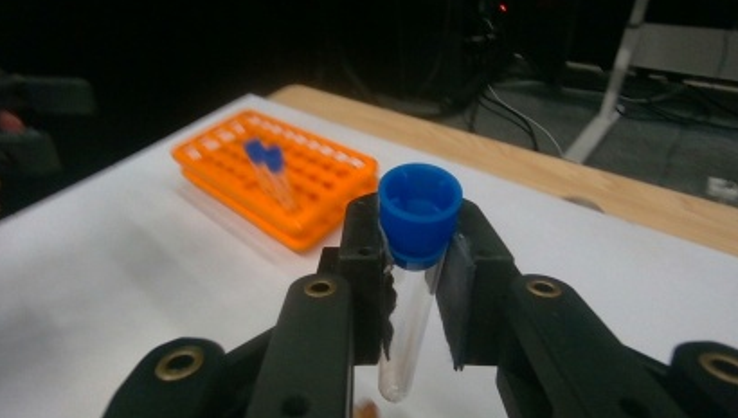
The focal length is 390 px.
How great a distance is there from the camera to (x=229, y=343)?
324 mm

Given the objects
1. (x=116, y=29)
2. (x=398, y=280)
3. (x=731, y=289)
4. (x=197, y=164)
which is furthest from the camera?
(x=116, y=29)

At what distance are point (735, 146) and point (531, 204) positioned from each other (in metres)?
1.514

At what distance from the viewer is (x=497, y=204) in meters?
0.410

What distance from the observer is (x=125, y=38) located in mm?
1015

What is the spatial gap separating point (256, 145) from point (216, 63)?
1.108 metres

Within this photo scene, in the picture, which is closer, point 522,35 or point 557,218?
point 557,218

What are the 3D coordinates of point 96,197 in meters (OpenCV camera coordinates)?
(-0.352, -0.015, 0.501)

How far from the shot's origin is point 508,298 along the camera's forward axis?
0.236 feet

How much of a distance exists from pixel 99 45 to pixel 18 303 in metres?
0.838

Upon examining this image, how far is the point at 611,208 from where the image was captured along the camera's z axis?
41.4 cm

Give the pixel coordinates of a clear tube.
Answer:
(407, 316)

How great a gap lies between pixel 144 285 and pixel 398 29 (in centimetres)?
139.0

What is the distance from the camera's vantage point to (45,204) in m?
0.502

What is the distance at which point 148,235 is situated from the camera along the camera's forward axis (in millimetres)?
434

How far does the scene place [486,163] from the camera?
498mm

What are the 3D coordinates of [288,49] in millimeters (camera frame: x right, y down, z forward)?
(-316, -629, 1537)
